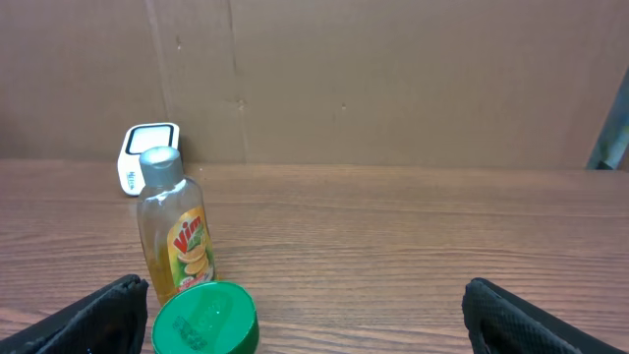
Along where the gripper points, the separation between its tips and the green ribbed lid is 7.6 centimeters.
Along where the gripper points, the separation between its tips and the bottle is 15.3 centimeters.
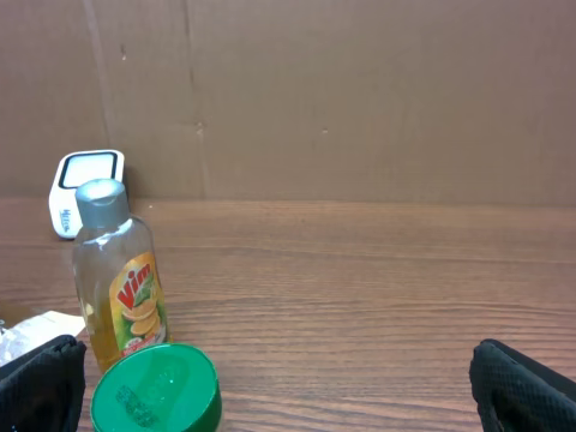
Along where the gripper points, the separation between its tips and the bottle @ <114, 258> is 15.3 centimeters.
Along where the gripper points, the separation between its tips and the green ribbed lid is 7.6 centimeters.
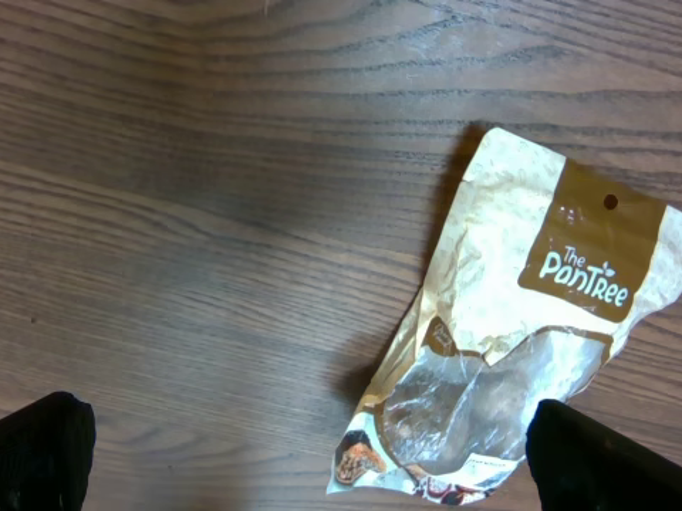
Along where the gripper points, the separation between its tips and the packet is 13.8 centimeters.
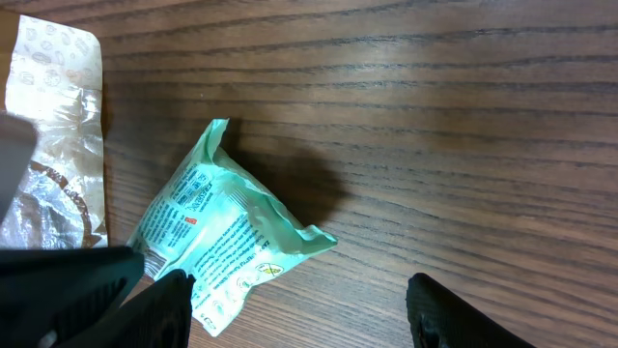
Along where the gripper points, the separation between its tips and the barcode @ <155, 261> is 6.7 centimeters.
